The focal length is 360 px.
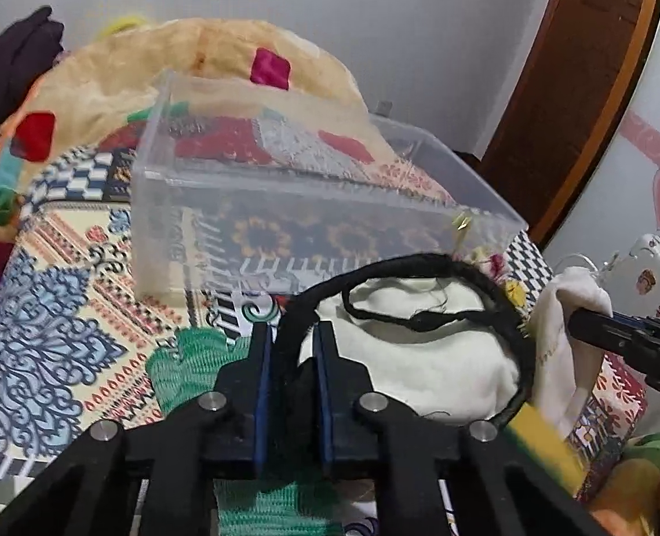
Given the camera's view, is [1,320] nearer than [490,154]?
Yes

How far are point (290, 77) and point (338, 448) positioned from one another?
2.415 ft

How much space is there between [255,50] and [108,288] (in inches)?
24.75

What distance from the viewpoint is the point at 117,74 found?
1.629 feet

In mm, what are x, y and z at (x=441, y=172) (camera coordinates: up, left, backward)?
(89, -107, -318)

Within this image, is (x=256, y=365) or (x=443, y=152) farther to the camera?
(x=443, y=152)

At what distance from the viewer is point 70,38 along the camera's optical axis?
2.986 feet

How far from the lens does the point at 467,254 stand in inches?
9.24

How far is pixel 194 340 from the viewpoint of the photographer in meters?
0.15

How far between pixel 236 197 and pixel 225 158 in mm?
183

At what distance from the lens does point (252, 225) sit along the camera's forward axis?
0.16m

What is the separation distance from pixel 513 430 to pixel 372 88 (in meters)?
1.82

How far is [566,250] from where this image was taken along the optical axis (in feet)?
3.81

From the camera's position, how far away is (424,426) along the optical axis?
7.1 centimetres

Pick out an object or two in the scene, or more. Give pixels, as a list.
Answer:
- clear plastic box (236, 194)

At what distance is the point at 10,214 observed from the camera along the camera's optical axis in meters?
0.27

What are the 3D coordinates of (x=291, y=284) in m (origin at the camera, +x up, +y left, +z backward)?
(-0.009, 0.022, -0.206)

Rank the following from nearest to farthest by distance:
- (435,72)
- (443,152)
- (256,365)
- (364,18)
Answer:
(256,365), (443,152), (364,18), (435,72)
